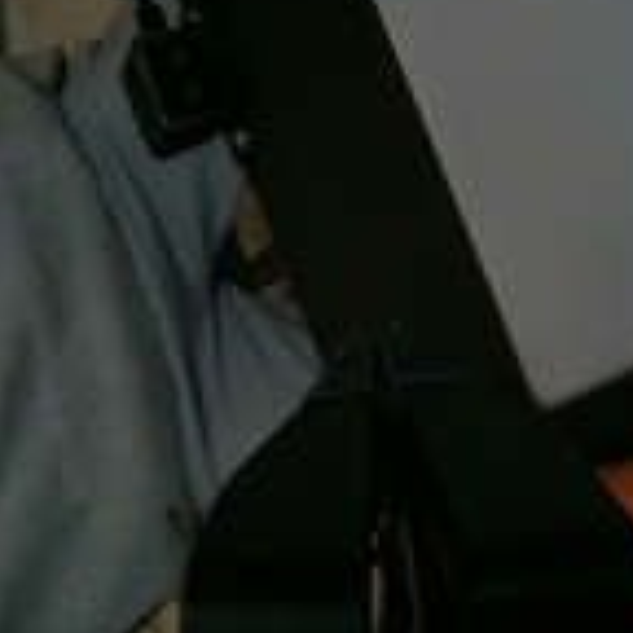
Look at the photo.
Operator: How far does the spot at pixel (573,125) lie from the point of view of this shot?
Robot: 27.2 centimetres
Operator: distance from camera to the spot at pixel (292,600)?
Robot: 7.3 centimetres
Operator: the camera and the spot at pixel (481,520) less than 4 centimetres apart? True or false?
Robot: false
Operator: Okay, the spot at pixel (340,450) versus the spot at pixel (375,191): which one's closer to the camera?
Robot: the spot at pixel (340,450)
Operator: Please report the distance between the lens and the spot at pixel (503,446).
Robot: 9.2 centimetres
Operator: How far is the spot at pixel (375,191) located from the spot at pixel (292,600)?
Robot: 27.4 centimetres
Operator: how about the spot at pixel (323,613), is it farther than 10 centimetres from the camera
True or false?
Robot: false
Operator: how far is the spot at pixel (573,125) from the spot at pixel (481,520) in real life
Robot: 22.5 centimetres
